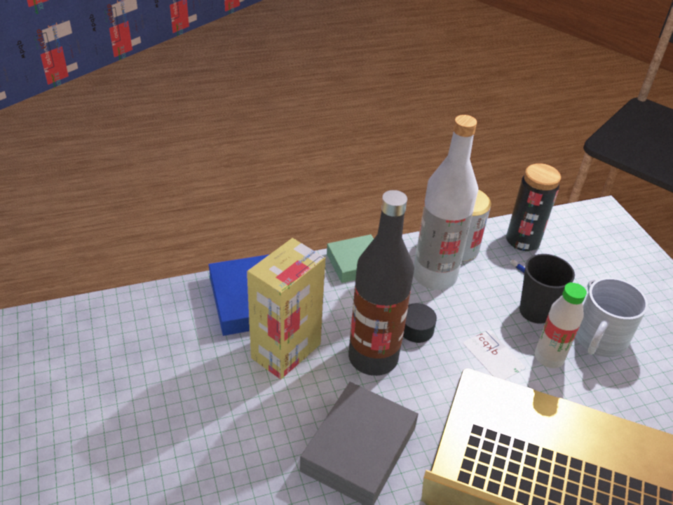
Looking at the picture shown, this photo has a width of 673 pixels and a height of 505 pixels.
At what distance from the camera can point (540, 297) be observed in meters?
1.102

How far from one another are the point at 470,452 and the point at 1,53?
269.2 cm

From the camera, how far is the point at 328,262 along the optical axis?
1227 mm

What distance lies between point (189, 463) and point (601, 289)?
26.10 inches

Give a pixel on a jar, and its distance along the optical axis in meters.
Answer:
(533, 207), 1.201 meters

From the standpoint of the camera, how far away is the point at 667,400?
3.446 feet

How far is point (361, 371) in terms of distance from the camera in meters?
1.058

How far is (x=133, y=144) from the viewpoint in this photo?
9.472 ft

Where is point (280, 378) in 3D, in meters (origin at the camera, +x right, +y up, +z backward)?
(-0.081, -0.181, -1.041)

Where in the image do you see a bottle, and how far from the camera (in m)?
[561,327], 1.025 m

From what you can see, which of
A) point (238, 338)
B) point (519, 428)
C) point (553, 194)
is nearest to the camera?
point (519, 428)

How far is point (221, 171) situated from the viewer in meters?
2.788

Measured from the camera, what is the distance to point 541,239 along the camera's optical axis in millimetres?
1262

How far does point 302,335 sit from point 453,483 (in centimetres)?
36.9

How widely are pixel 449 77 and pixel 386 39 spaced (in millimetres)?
451

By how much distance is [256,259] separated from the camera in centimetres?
117.5

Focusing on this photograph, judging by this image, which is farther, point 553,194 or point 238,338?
point 553,194

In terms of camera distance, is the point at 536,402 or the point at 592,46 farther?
the point at 592,46

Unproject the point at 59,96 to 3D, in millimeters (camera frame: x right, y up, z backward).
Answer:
(-1192, 672, -3121)
